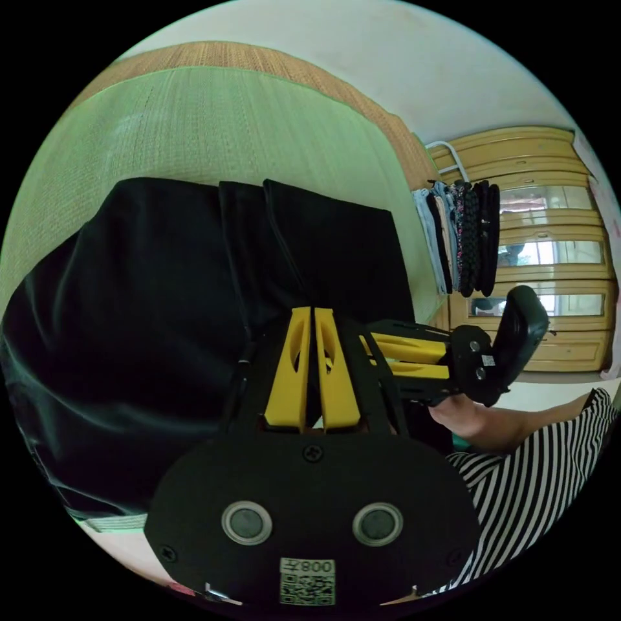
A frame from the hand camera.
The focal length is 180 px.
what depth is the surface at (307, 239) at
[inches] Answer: 9.7 in, roughly.
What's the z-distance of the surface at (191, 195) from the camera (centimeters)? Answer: 13.8 cm.
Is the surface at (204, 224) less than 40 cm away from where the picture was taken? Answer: Yes.
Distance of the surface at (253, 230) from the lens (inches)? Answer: Depth: 7.6 in.
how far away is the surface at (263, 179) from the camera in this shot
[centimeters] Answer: I'd say 20.8 cm.
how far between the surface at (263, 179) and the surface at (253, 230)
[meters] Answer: Looks like 0.094 m.
